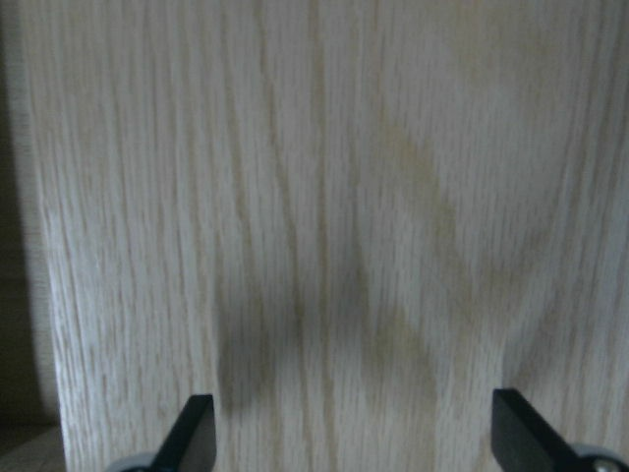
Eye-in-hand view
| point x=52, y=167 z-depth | 0.150 metres |
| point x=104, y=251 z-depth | 0.154 metres |
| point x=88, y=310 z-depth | 0.156 metres |
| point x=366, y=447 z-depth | 0.165 metres |
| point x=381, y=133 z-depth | 0.148 metres |
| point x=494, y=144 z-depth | 0.149 metres |
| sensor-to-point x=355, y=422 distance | 0.163 metres |
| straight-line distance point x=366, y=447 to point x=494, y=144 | 0.115 metres |
